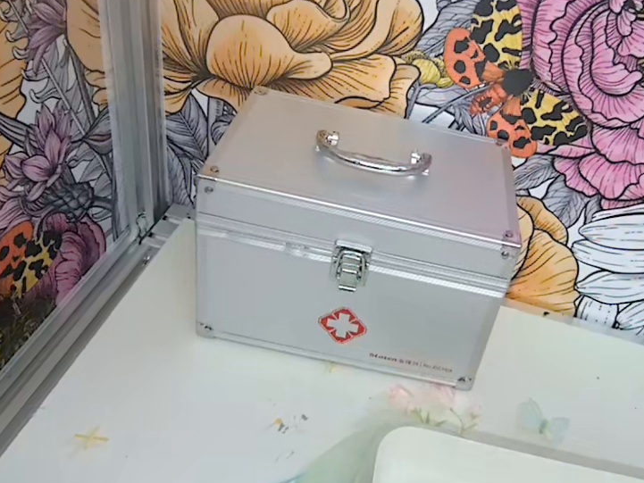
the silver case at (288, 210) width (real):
25 centimeters
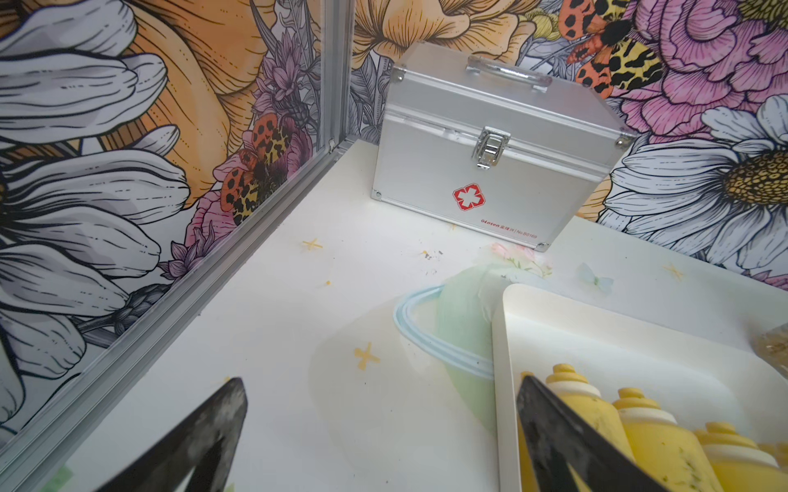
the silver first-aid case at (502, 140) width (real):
24 centimeters
